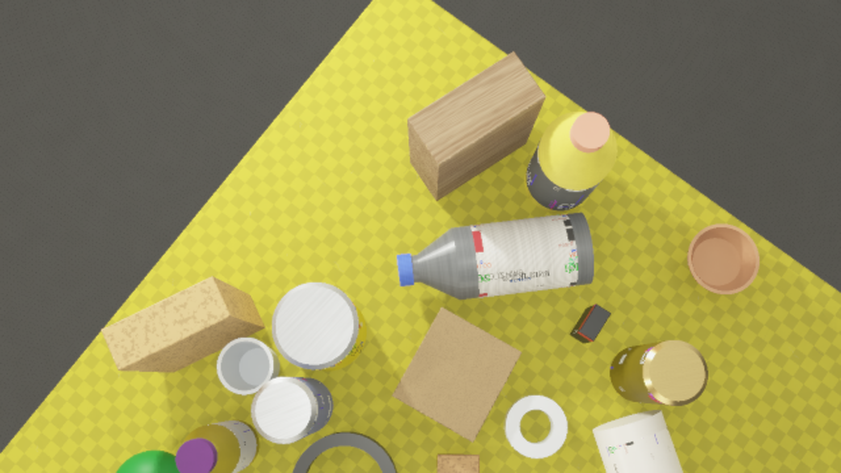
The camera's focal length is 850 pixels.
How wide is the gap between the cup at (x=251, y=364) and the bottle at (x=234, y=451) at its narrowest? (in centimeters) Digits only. 2.7
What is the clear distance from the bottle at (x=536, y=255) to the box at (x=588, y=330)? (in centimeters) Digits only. 2.0
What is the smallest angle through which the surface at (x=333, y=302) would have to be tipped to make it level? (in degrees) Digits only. 0
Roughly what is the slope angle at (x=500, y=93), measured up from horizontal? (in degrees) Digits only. 0
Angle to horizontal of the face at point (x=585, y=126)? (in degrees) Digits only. 0
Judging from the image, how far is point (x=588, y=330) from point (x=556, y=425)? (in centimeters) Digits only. 9.6
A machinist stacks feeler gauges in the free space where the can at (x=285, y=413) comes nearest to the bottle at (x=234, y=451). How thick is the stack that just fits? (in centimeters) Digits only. 2.6
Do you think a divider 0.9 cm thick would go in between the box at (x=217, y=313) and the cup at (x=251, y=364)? no
